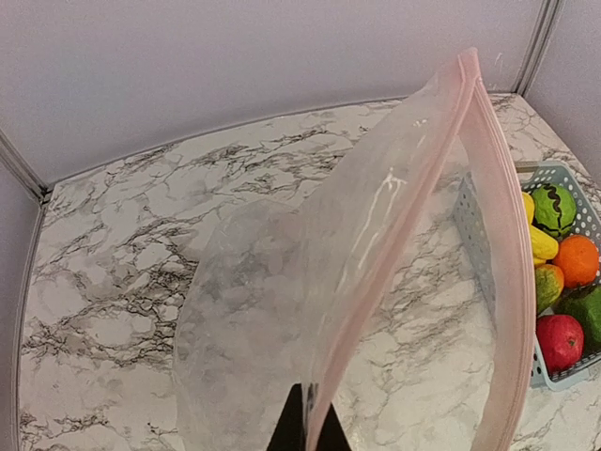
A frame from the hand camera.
Checking the point at (240, 117) against the point at (138, 22), the farther from the camera turns out to be the point at (240, 117).
Checking the point at (573, 340) against the point at (554, 313), the farther from the camera turns out to be the point at (554, 313).
Checking the point at (539, 427) against the point at (163, 256), the farther from the camera turns out to be the point at (163, 256).
